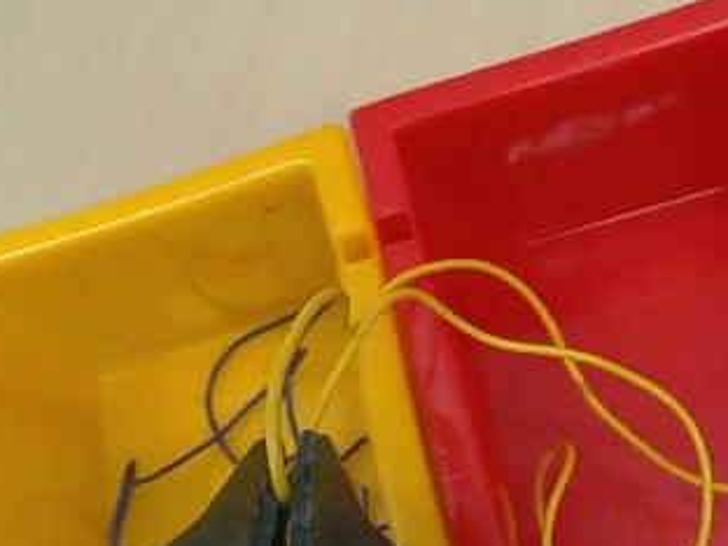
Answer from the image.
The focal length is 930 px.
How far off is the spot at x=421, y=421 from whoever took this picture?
Roughly 189 mm from the viewpoint.

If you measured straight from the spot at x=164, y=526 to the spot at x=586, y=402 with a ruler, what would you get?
128 mm or so.

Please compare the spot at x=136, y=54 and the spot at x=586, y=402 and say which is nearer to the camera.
The closer one is the spot at x=586, y=402.

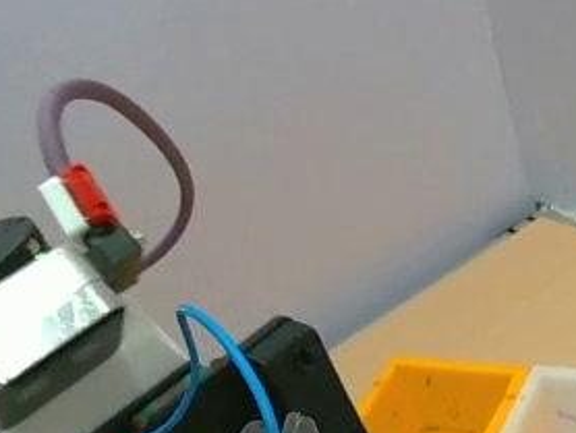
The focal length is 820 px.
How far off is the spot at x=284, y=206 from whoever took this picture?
Roughly 841 mm from the viewpoint.

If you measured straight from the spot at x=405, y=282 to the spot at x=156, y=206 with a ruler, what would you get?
306 mm or so.

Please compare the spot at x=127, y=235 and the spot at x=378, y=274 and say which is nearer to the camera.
The closer one is the spot at x=127, y=235.

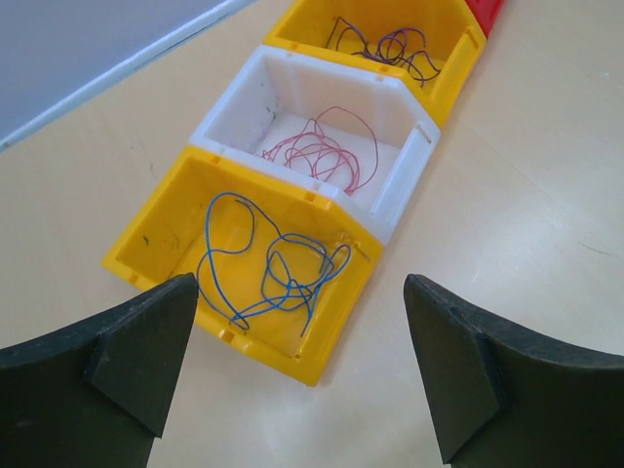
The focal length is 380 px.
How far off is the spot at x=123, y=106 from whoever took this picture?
Roughly 463 mm from the viewpoint.

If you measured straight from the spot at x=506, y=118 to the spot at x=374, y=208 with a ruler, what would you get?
177 mm or so.

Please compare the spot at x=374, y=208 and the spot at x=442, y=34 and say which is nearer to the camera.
The closer one is the spot at x=374, y=208.

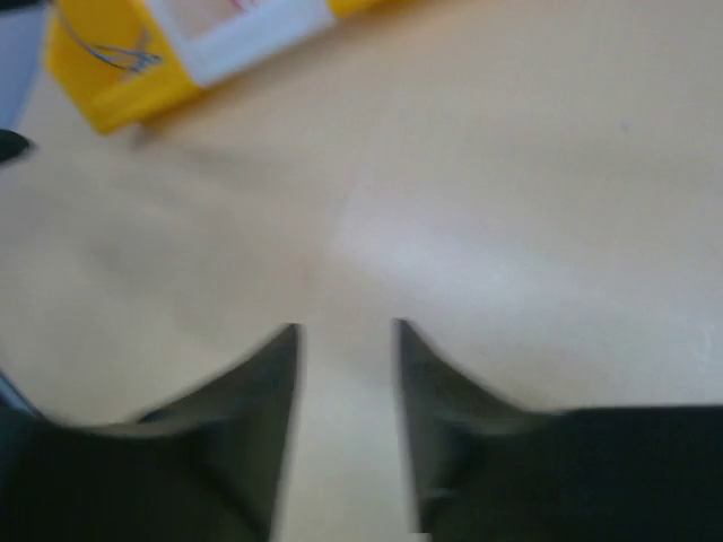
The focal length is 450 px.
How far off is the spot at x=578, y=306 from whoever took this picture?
Roughly 205 mm from the viewpoint.

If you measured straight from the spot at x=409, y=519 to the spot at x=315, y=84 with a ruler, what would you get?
276 mm or so.

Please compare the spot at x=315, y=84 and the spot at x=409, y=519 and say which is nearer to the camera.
The closer one is the spot at x=409, y=519.

